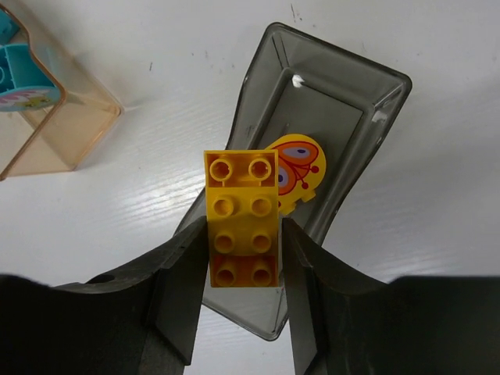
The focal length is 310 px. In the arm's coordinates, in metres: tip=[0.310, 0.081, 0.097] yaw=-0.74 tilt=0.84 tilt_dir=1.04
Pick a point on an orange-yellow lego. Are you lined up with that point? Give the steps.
Orange-yellow lego: at (241, 221)
Going straight down, the gripper lands at: (244, 224)
Gap right in the picture ≈ 0.002 m
Gap up in the picture ≈ 0.003 m
Picture right, in the arm's axes = (cos(yaw), sin(yaw)) = (cos(-0.74), sin(-0.74)) = (0.738, -0.674)
Picture up, in the arm's axes = (-sin(yaw), cos(yaw)) = (0.674, 0.738)
Move = gap right × picture right + gap up × picture up = 0.002 × (0.738, -0.674) + 0.003 × (0.674, 0.738) = (0.003, 0.001) m
Goal = tip + move = (0.310, 0.081) + (0.003, 0.001) = (0.313, 0.082) m
Length of the move = √(0.003² + 0.001²) = 0.003 m
Lined up (within 0.02 m)? 0.003 < 0.02, so yes
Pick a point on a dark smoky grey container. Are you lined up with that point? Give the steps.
Dark smoky grey container: at (344, 94)
Going straight down, the gripper lands at: (244, 224)
Gap right in the picture ≈ 0.049 m
Gap up in the picture ≈ 0.078 m
Picture right, in the arm's axes = (cos(yaw), sin(yaw)) = (cos(-0.74), sin(-0.74)) = (0.738, -0.674)
Picture up, in the arm's axes = (-sin(yaw), cos(yaw)) = (0.674, 0.738)
Move = gap right × picture right + gap up × picture up = 0.049 × (0.738, -0.674) + 0.078 × (0.674, 0.738) = (0.089, 0.025) m
Goal = tip + move = (0.310, 0.081) + (0.089, 0.025) = (0.399, 0.106) m
Length of the move = √(0.089² + 0.025²) = 0.092 m
Lined up (within 0.02 m)? 0.092 ≥ 0.02, so no
